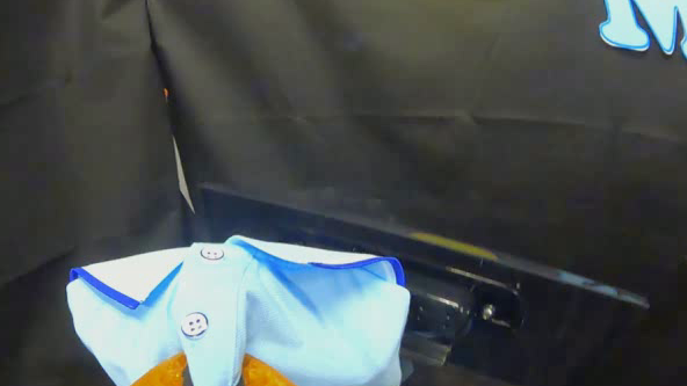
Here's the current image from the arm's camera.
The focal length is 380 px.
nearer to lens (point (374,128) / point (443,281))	point (443,281)
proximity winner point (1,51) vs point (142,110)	point (1,51)
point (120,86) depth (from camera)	59.9 cm
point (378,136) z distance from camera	72.8 cm
